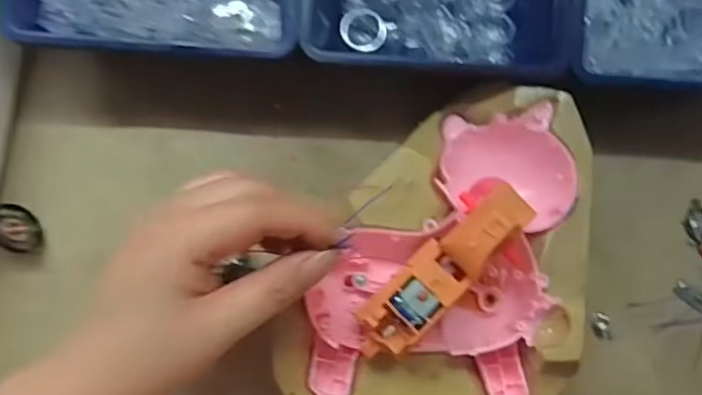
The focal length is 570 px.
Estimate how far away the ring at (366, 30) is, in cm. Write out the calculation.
Opposite edges: (338, 30), (388, 30)
Real size ≈ 3.0 cm
Apparent size = 388 − 338 = 50 px
Distance = focal length × real size / apparent size = 570 × 3.0 / 50 = 34.2 cm
